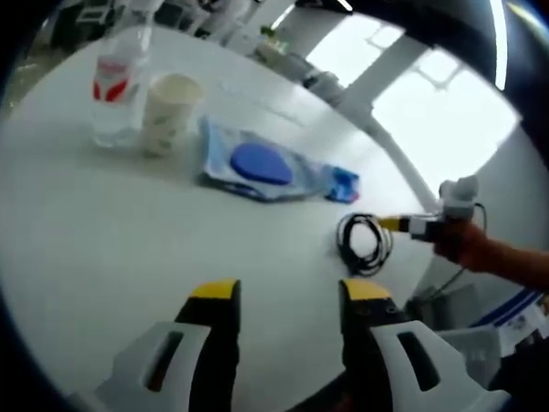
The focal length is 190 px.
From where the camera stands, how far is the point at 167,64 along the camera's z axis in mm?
325

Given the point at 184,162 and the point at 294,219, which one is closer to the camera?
the point at 184,162

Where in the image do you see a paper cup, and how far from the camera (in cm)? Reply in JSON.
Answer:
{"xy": [170, 111], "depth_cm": 14.8}

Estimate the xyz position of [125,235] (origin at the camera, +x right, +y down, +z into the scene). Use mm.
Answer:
(-132, 27, 132)

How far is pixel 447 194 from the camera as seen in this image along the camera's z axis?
0.718ft

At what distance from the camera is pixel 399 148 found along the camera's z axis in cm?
206.8

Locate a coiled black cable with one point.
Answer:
(363, 241)

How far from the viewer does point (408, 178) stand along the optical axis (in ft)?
6.571

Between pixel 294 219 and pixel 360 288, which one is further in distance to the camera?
pixel 294 219

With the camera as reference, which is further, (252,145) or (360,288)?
(252,145)

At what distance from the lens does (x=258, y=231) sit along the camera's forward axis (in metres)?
0.227

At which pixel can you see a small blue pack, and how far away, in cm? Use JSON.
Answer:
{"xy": [343, 182], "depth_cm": 41.1}

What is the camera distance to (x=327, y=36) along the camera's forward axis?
2875mm

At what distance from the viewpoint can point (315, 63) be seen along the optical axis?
3223 mm

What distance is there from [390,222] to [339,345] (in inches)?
8.40

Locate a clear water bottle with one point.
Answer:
(118, 84)

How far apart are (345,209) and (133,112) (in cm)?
42.9

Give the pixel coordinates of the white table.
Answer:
(97,251)

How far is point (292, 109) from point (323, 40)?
13.700 feet

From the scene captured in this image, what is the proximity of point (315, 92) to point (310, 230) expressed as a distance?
2.313m

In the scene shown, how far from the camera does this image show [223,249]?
0.617 ft

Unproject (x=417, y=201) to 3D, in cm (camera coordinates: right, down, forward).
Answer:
(119.2, -2.8, 130.7)
